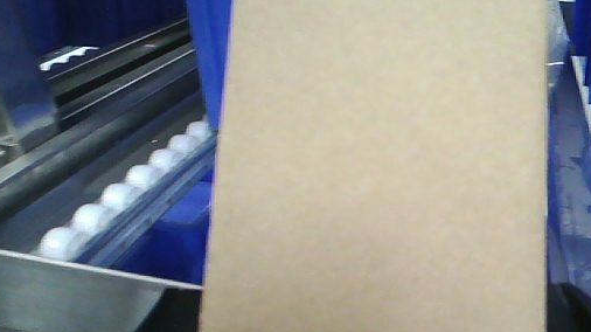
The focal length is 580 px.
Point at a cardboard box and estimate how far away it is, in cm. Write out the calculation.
Position in the image: (372, 186)
Edges: (215, 184), (545, 187)
Size in pixels = √((545 - 215)² + (187 - 184)²) = 330 px
Actual size ≈ 5.0 cm
Depth = focal length × actual size / size in pixels = 580 × 5.0 / 330 = 8.8 cm
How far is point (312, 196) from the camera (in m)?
0.088
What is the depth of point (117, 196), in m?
0.503
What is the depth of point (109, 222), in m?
0.478
